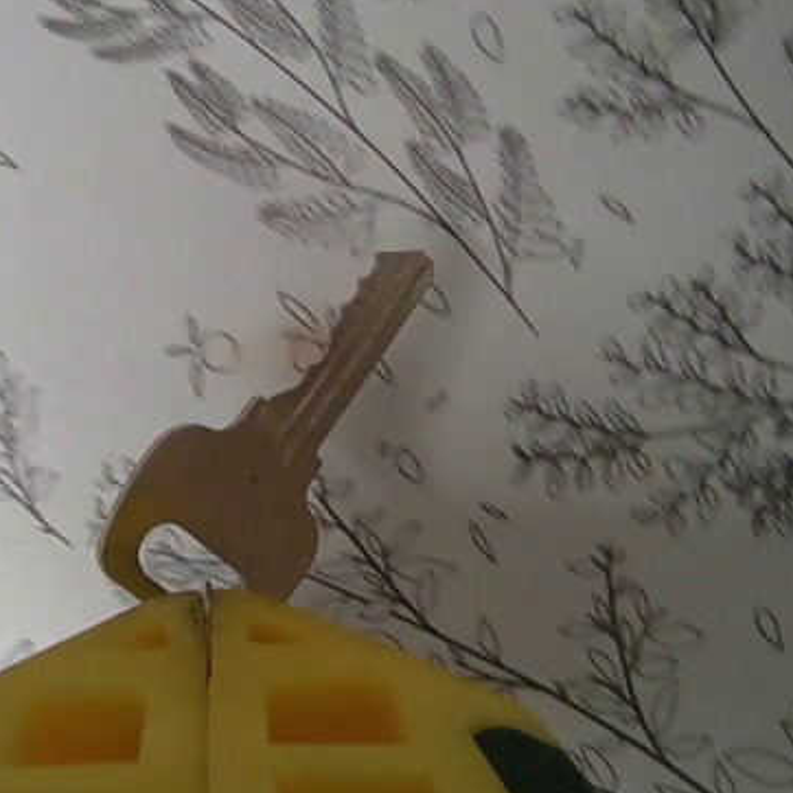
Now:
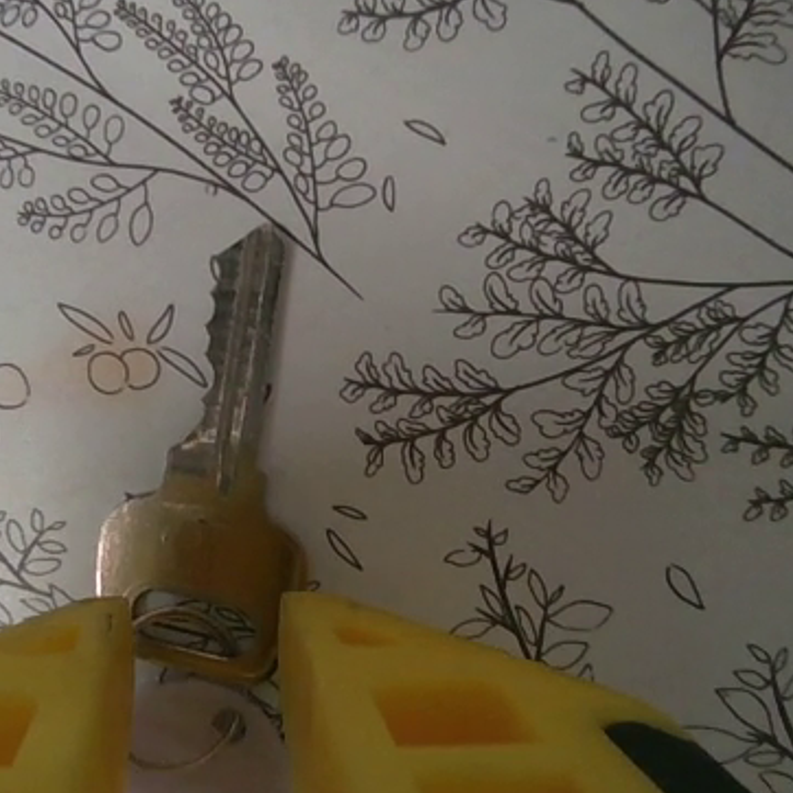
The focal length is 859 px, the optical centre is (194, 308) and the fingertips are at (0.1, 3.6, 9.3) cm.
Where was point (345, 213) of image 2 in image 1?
[536, 263]
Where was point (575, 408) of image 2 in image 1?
[702, 460]
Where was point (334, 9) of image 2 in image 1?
[558, 96]
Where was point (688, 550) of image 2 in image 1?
[778, 598]
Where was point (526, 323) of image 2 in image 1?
[673, 382]
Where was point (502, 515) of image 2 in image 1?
[623, 539]
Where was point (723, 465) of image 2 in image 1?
out of view
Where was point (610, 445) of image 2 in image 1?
[726, 497]
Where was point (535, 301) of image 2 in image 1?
[684, 365]
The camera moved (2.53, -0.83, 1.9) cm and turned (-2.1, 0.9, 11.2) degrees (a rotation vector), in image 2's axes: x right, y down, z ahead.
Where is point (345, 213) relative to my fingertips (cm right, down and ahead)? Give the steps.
Same point in image 1: (536, 263)
Lens distortion: small
Without the rotation = (536, 263) rotated by (2.1, -0.9, -11.2) degrees = (504, 168)
Disparity in x = 504 − 345 = 159 px
Pixels from centre = 504 − 194 = 310 px
Depth = (focal length × move right − pixels from centre × move ahead) ÷ disparity = (859 × 2.53 − 310 × 1.9) ÷ 159 = (2173.27 − 589) ÷ 159 = 1584.27 ÷ 159 = 10.0 cm
Right of the camera = (x − centre x) × depth ÷ focal length = (345 − 194) × 10.0 ÷ 859 = 1.8 cm
Down from the camera = (y − centre y) × depth ÷ focal length = (213 − 308) × 10.0 ÷ 859 = -1.1 cm
Offset = (right, down, depth) − fingertips = (1.8, -1.1, 10.0) − (0.1, 3.6, 9.3) = (1.7, -4.7, 0.7) cm
If I closed now, would that point be between the fingertips? no
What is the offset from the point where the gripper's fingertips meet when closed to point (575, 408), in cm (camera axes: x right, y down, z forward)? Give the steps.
Same point in image 1: (702, 460)
Lens distortion: small
Without the rotation = (702, 460) rotated by (2.1, -0.9, -11.2) degrees = (699, 328)
Disparity in x = 699 − 575 = 124 px
Pixels from centre = 699 − 194 = 505 px
Depth = (focal length × move right − pixels from centre × move ahead) ÷ disparity = (859 × 2.53 − 505 × 1.9) ÷ 124 = (2173.27 − 959.5) ÷ 124 = 1213.77 ÷ 124 = 9.8 cm
Right of the camera = (x − centre x) × depth ÷ focal length = (575 − 194) × 9.8 ÷ 859 = 4.3 cm
Down from the camera = (y − centre y) × depth ÷ focal length = (408 − 308) × 9.8 ÷ 859 = 1.1 cm
Offset = (right, down, depth) − fingertips = (4.3, 1.1, 9.8) − (0.1, 3.6, 9.3) = (4.2, -2.5, 0.5) cm
If I closed now, would that point be between the fingertips? no
